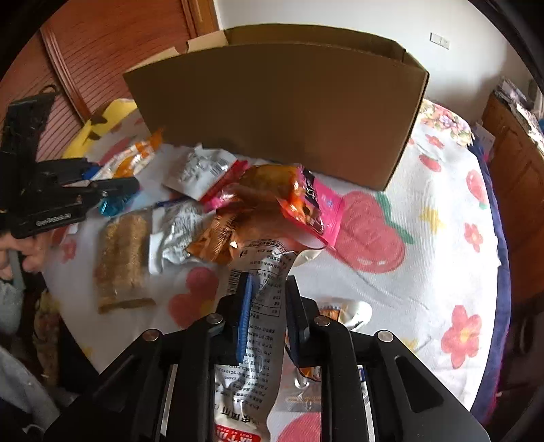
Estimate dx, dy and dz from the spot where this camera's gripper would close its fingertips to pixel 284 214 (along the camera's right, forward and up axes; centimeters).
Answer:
(1.0, 0.5, 4.3)

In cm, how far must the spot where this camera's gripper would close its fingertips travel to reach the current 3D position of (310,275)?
3.4

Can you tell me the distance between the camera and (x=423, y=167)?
0.19 m

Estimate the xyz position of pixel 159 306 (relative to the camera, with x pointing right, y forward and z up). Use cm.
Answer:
(-8.4, 14.0, -6.4)

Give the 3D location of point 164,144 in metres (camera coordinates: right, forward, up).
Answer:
(-0.144, 0.254, 0.113)

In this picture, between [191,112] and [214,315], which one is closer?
[214,315]

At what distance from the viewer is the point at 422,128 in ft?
0.77

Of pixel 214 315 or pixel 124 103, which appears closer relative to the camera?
pixel 214 315

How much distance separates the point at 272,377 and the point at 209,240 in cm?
9.8

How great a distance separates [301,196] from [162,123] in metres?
0.20

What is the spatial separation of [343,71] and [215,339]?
161 mm

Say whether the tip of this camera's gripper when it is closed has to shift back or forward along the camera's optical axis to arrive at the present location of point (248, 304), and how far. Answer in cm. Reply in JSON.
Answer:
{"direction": "back", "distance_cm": 3.9}

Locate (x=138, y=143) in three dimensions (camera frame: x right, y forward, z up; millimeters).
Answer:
(-125, 164, 79)

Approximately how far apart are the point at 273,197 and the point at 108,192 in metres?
0.15

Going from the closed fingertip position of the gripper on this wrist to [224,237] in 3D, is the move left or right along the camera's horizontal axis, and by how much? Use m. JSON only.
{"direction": "left", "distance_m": 0.031}

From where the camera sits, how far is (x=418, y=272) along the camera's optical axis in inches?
5.27

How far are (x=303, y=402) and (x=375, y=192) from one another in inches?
7.15

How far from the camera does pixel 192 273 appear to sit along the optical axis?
0.503 feet

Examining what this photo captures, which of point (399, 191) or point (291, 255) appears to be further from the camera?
point (399, 191)

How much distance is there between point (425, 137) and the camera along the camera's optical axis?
22.2cm

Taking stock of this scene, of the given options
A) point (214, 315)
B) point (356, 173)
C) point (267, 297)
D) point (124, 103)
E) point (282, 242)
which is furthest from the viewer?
point (124, 103)

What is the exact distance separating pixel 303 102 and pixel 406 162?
151mm

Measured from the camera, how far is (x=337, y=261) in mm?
149

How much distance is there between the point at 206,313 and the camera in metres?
0.14

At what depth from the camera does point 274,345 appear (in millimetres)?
92

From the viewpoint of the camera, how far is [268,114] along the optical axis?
0.16 m

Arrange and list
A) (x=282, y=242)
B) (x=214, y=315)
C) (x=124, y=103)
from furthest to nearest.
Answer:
(x=124, y=103), (x=282, y=242), (x=214, y=315)
